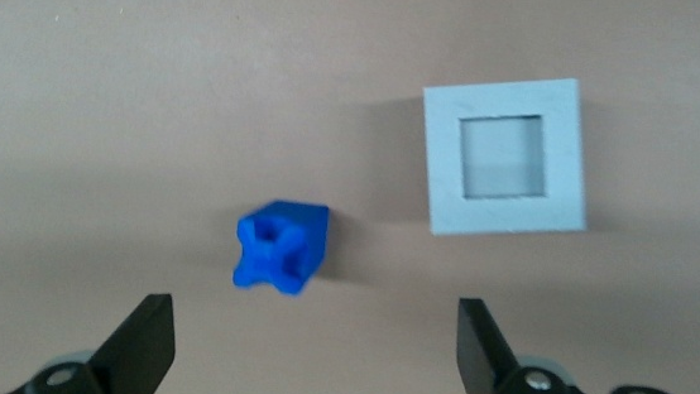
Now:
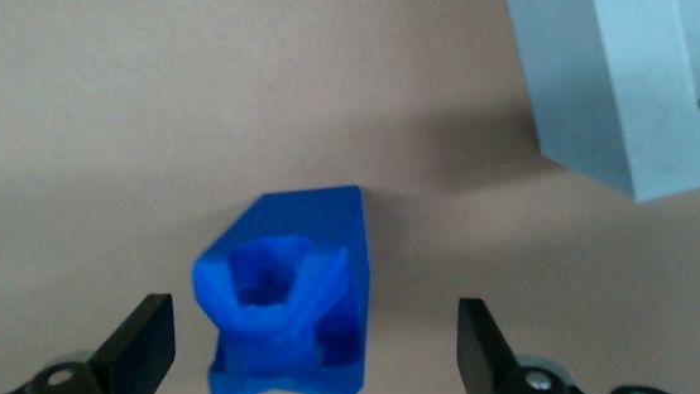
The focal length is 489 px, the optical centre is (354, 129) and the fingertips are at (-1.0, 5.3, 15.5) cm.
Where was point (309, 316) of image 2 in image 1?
[283, 251]
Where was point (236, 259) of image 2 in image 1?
[257, 223]
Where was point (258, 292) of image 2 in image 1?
[264, 237]
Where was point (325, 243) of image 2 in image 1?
[299, 224]
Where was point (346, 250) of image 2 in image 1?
[308, 230]
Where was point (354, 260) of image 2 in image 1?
[311, 236]
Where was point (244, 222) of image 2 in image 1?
[265, 210]
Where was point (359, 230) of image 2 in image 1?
[321, 228]
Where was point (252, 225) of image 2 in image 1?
[268, 211]
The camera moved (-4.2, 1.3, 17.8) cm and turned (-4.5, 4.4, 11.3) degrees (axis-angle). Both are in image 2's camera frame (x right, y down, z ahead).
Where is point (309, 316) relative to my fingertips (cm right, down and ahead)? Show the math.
Match in image 1: (283, 251)
Lens distortion: small
Corrected for the turn = (283, 251) rotated by (4.5, -4.4, -11.3) degrees = (268, 227)
Disparity in y = 227 - 316 = -89 px
Pixels from centre = 227 - 129 = 98 px
Depth = (focal length * move down - pixels from centre * move ahead) / disparity = (489 * 1.3 - 98 * 17.8) / (-89) = (635.7 - 1744.4) / (-89) = -1108.7 / (-89) = 12.5 cm
Right of the camera = (x - centre x) * depth / focal length = (309 - 354) * 12.5 / 489 = -1.2 cm
Down from the camera = (y - centre y) * depth / focal length = (316 - 129) * 12.5 / 489 = 4.8 cm
Offset = (right, down, depth) - fingertips = (-1.2, 4.8, 12.5) - (-1.0, 5.3, 15.5) = (-0.2, -0.5, -3.0) cm
Would the fingertips close on that exact spot? maybe
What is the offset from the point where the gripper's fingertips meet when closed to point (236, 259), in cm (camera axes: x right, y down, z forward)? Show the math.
Match in image 1: (257, 223)
Lens distortion: small
Corrected for the turn = (257, 223) rotated by (4.5, -4.4, -11.3) degrees = (236, 206)
Disparity in y = 206 - 259 = -53 px
Pixels from centre = 206 - 129 = 77 px
Depth = (focal length * move down - pixels from centre * move ahead) / disparity = (489 * 1.3 - 77 * 17.8) / (-53) = (635.7 - 1370.6) / (-53) = -734.9 / (-53) = 13.9 cm
Right of the camera = (x - centre x) * depth / focal length = (236 - 354) * 13.9 / 489 = -3.4 cm
Down from the camera = (y - centre y) * depth / focal length = (259 - 129) * 13.9 / 489 = 3.7 cm
Offset = (right, down, depth) - fingertips = (-3.4, 3.7, 13.9) - (-1.0, 5.3, 15.5) = (-2.4, -1.6, -1.6) cm
Would the fingertips close on that exact spot? no
